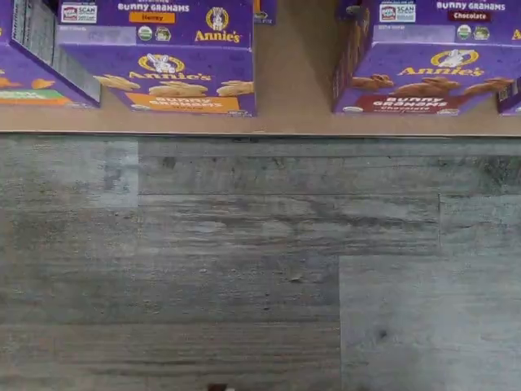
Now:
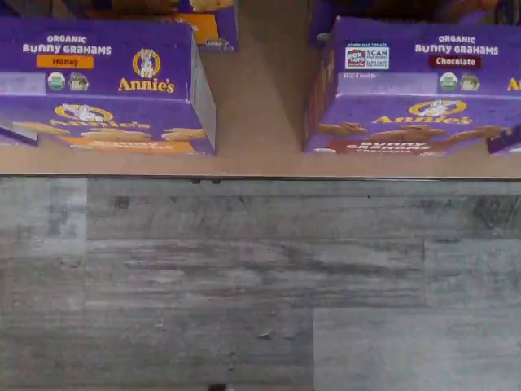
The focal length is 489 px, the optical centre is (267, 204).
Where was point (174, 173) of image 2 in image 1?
[218, 131]
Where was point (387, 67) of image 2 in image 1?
[413, 20]
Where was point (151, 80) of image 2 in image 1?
[221, 32]
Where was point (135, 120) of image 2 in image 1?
[201, 71]
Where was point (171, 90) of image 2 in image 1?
[237, 40]
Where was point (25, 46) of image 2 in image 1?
[120, 4]
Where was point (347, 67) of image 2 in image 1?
[381, 20]
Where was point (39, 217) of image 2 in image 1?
[96, 174]
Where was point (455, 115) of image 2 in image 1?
[469, 66]
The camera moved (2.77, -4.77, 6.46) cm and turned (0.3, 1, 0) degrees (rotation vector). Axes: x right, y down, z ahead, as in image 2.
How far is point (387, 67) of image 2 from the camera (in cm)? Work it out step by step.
In image 1: (413, 20)
Lens distortion: small
With the camera's turn undone = (413, 20) rotated by (-0.3, -1, 0) degrees = (403, 24)
Disparity in y = 24 - 67 = -43 px
Pixels from centre = 24 - 204 = -180 px
Depth = (focal length × move down - pixels from centre × move ahead) / disparity = (489 × (-4.77) - (-180) × 6.46) / (-43) = (-2332.53 - (-1162.8)) / (-43) = -1169.73 / (-43) = 27.2 cm
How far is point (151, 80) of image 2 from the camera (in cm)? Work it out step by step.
In image 1: (221, 32)
Lens distortion: small
With the camera's turn undone = (221, 32) rotated by (-0.3, -1, 0) degrees = (212, 35)
Disparity in x = 212 - 151 = 61 px
Pixels from centre = 212 - 267 = -55 px
Depth = (focal length × move right - pixels from centre × move ahead) / disparity = (489 × 2.77 - (-55) × 6.46) / 61 = (1354.53 - (-355.3)) / 61 = 1709.83 / 61 = 28.0 cm
